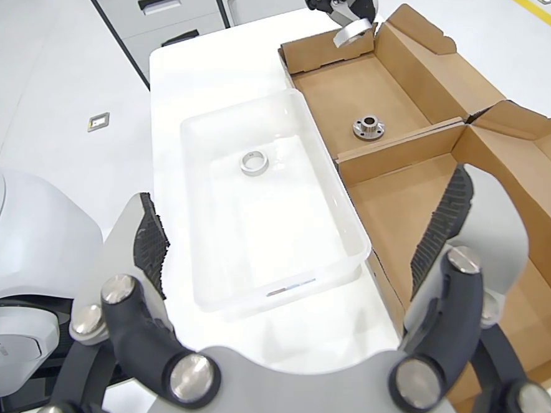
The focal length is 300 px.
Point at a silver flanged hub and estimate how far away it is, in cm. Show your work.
Pixel: (369, 126)
Endpoints: (353, 127), (384, 127)
Size in the image = 384 - 353 = 31 px
Physical size: about 5.5 cm
Depth = focal length * physical size / size in the image = 300 * 5.5 / 31 = 53.2 cm
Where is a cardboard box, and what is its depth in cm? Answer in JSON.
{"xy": [407, 74], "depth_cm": 58.3}
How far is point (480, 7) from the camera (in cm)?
194.4
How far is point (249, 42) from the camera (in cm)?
73.8
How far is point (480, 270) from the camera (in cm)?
7.4
